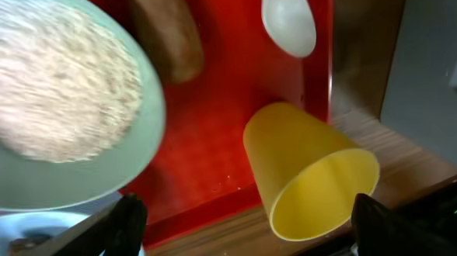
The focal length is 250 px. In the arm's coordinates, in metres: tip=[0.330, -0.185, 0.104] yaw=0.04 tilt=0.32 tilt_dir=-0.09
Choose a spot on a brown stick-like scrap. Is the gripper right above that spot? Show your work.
Brown stick-like scrap: pixel (165, 24)
Where the gripper would land: (203, 95)
Error right in the picture: about -0.020 m
Error up in the picture: about 0.055 m
Picture right, in the arm's axes = (cos(yaw), sin(yaw)) = (cos(0.04), sin(0.04)) = (0.999, 0.040)
Picture up, in the arm's axes = (-sin(yaw), cos(yaw)) = (-0.040, 0.999)
Move = error right * picture right + error up * picture up = -0.020 * (0.999, 0.040) + 0.055 * (-0.040, 0.999) = (-0.022, 0.054) m
Goal = tip + move = (0.330, -0.185) + (-0.022, 0.054) = (0.308, -0.131) m
Distance to move = sqrt((-0.022)^2 + 0.054^2) = 0.058 m
Lined up (within 0.02 m)? 0.058 >= 0.02, so no
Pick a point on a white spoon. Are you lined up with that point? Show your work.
White spoon: pixel (289, 17)
Where the gripper would land: (203, 95)
Error right in the picture: about 0.059 m
Error up in the picture: about 0.054 m
Picture right, in the arm's axes = (cos(yaw), sin(yaw)) = (cos(0.04), sin(0.04)) = (0.999, 0.040)
Picture up, in the arm's axes = (-sin(yaw), cos(yaw)) = (-0.040, 0.999)
Move = error right * picture right + error up * picture up = 0.059 * (0.999, 0.040) + 0.054 * (-0.040, 0.999) = (0.057, 0.056) m
Goal = tip + move = (0.330, -0.185) + (0.057, 0.056) = (0.387, -0.129) m
Distance to move = sqrt(0.057^2 + 0.056^2) = 0.080 m
Lined up (within 0.02 m)? 0.080 >= 0.02, so no
